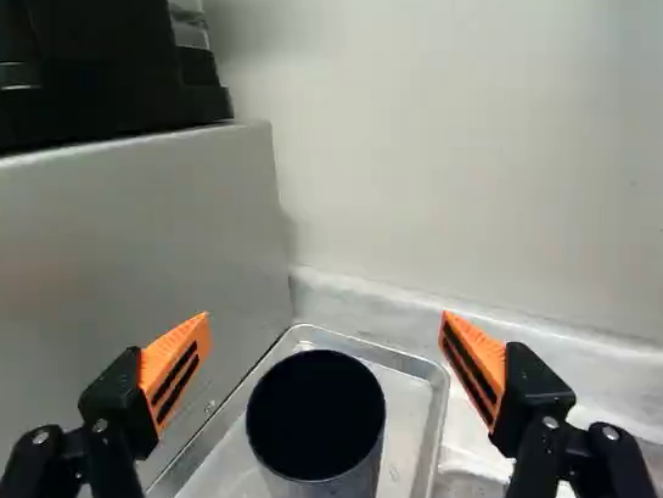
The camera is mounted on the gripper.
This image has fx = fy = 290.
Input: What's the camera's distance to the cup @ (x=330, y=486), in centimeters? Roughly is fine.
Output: It's 14 cm away.
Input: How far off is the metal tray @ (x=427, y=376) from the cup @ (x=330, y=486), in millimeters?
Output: I'd say 277 mm.
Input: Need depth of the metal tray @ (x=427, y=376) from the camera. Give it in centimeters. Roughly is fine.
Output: I'd estimate 38 cm.
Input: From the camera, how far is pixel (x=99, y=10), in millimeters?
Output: Pixel (x=99, y=10) sits about 193 mm away.
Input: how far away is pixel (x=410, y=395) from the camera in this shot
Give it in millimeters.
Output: It's 366 mm away.
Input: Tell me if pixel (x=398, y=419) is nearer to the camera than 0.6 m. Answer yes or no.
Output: Yes
